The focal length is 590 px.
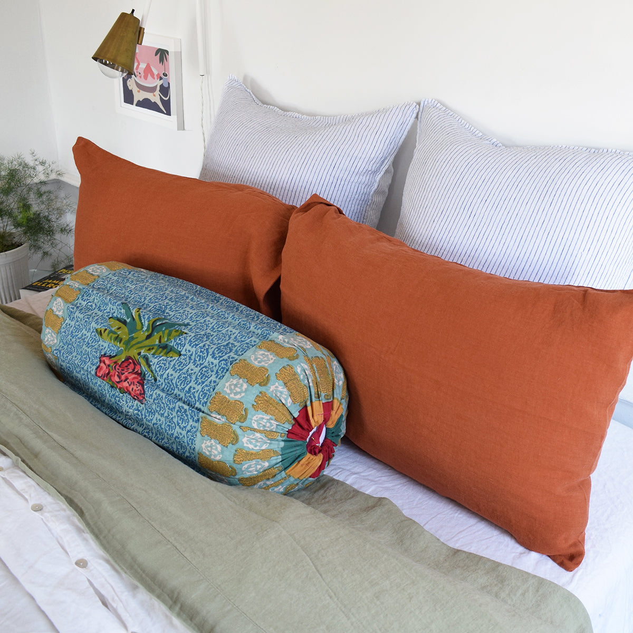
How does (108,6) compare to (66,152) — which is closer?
(108,6)

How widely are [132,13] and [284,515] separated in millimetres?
1336

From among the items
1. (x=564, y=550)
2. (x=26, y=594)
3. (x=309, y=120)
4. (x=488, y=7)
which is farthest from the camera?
(x=309, y=120)

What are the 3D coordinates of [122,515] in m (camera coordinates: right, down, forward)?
(-0.22, 0.23, 0.66)

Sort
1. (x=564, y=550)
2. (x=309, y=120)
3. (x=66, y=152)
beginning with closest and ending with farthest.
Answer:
(x=564, y=550), (x=309, y=120), (x=66, y=152)

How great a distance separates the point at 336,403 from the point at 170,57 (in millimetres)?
1417

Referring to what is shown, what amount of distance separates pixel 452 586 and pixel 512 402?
0.21 m

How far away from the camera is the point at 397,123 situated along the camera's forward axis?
1.15m

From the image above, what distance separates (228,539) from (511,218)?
63 centimetres

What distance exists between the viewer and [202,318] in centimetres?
82

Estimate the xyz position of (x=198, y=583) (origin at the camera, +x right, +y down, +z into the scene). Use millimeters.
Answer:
(-119, 268, 588)

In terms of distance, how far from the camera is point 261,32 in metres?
1.51

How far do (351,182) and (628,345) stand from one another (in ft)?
2.18

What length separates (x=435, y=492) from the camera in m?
0.84

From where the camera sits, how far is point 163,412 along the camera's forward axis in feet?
2.55

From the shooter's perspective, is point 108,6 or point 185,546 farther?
point 108,6

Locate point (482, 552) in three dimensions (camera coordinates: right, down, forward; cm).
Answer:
(21, 30, 74)

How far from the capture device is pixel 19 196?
7.18ft

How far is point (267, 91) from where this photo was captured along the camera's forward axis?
5.08ft

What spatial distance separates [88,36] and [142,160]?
49 cm

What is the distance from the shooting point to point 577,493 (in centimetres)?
71

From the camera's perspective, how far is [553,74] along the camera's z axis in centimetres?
100

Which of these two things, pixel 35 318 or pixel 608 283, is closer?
pixel 608 283
